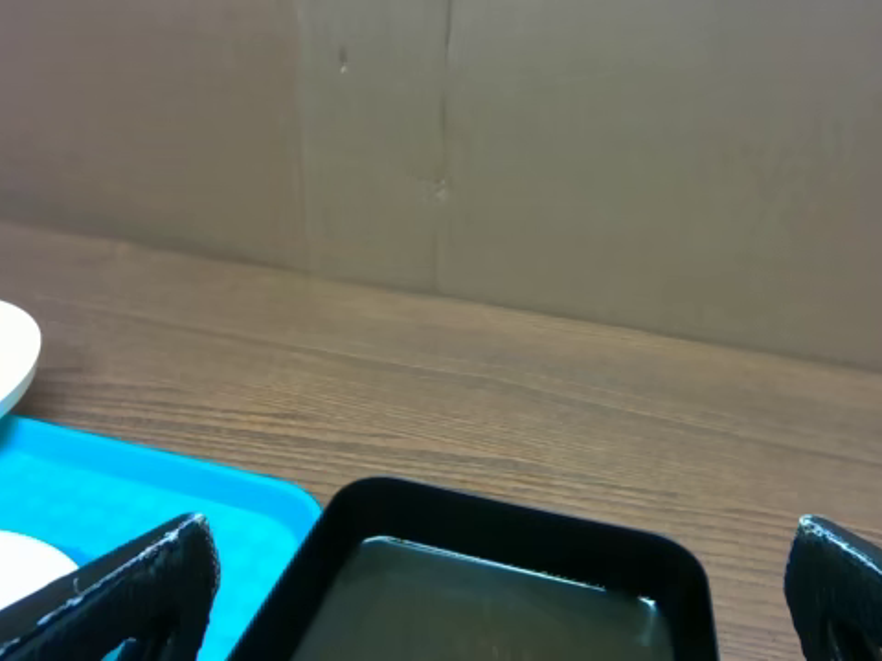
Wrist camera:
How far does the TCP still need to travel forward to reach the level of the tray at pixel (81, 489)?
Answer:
7.8 in
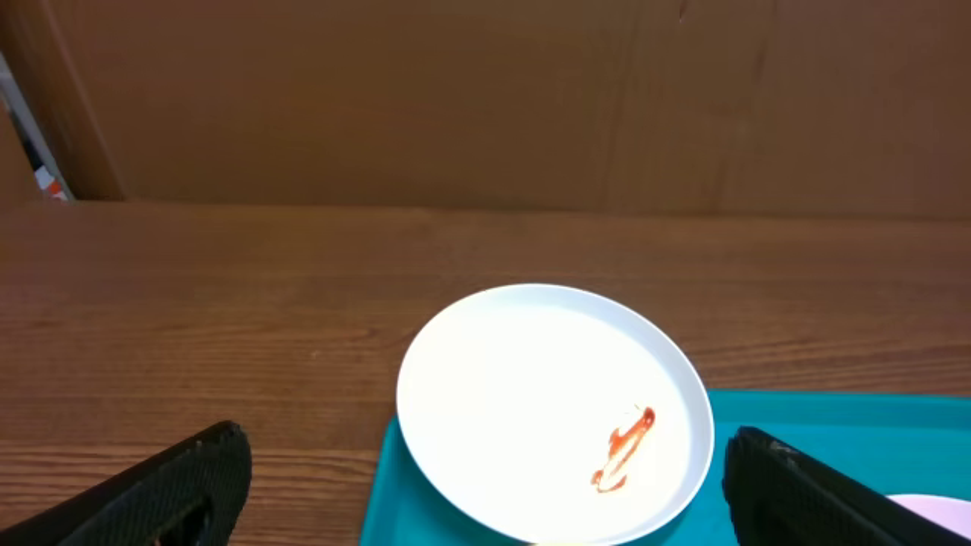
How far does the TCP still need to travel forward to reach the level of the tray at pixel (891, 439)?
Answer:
6.4 in
